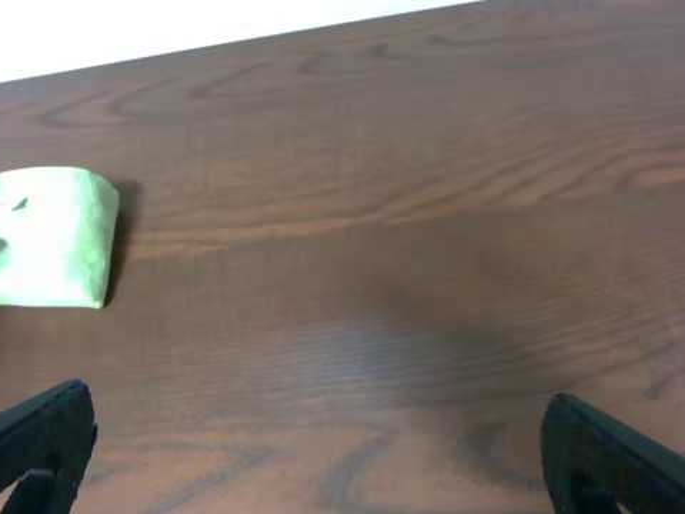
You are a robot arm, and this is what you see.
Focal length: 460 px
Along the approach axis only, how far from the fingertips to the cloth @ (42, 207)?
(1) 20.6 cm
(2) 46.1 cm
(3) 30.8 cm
(3)
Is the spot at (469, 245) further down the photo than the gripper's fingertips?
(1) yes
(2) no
(2)
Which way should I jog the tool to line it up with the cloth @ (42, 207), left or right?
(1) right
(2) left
(2)
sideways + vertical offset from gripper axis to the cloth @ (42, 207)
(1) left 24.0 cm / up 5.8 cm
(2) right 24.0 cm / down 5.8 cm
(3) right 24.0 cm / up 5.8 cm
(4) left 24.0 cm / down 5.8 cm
(4)
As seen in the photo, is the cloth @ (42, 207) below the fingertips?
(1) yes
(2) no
(2)
